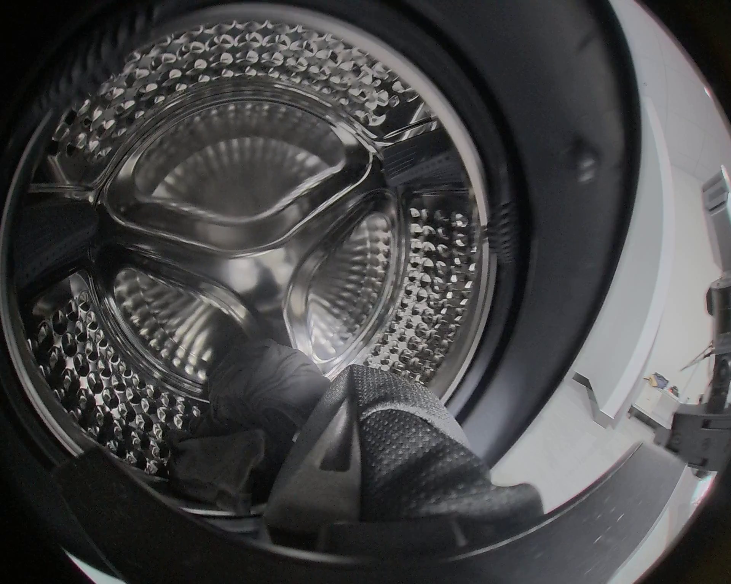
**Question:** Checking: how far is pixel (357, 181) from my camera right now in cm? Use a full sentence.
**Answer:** The distance between the lens and pixel (357, 181) is 27.3 cm.

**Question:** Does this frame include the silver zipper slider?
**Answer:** No.

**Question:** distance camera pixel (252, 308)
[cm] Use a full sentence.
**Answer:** In camera coordinates, pixel (252, 308) has a depth of 24.2 cm.

